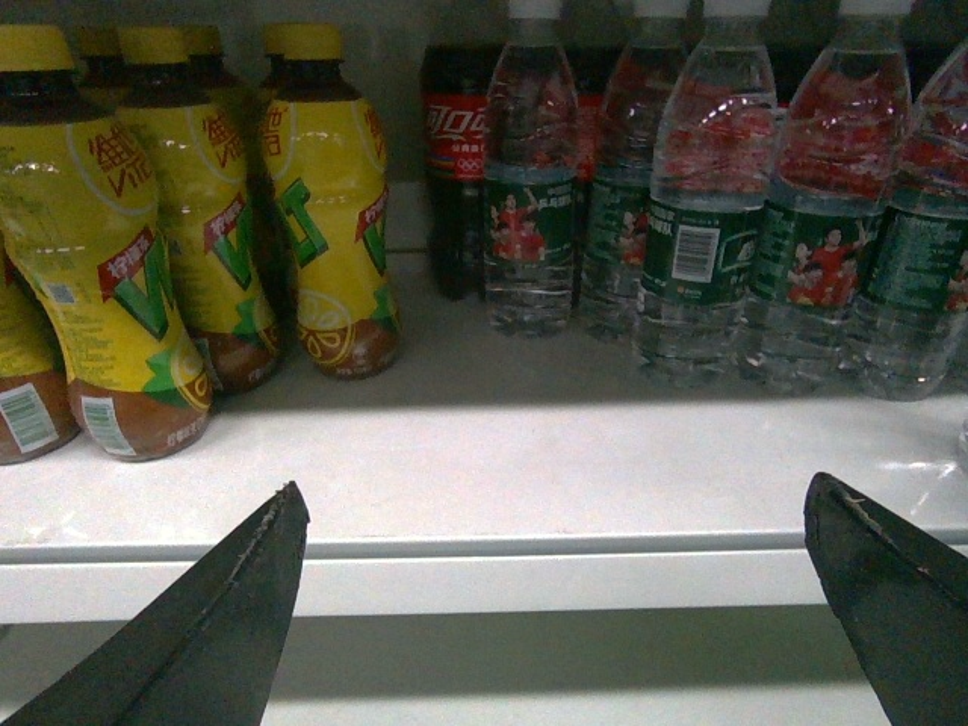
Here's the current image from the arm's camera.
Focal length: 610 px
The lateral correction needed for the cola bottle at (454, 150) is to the left.
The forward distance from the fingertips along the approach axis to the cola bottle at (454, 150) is 39 centimeters.
